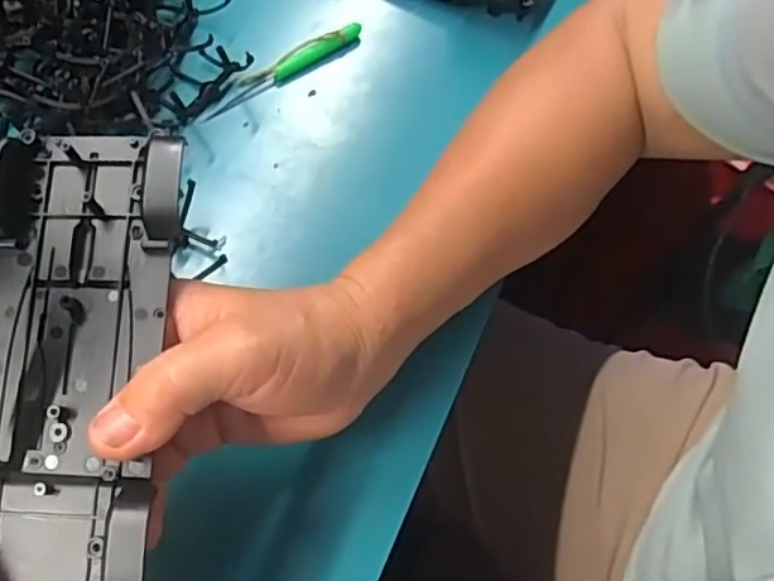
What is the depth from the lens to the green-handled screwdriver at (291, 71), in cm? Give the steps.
Opposite edges: (205, 117), (361, 33)
Actual size parallel to the image plane ≈ 10.9 cm
Apparent size = √((361 - 205)² + (117 - 33)²) = 177 px
Focal length ≈ 700 px
Distance from the camera = focal length × actual size / apparent size = 700 × 10.9 / 177 = 43.1 cm
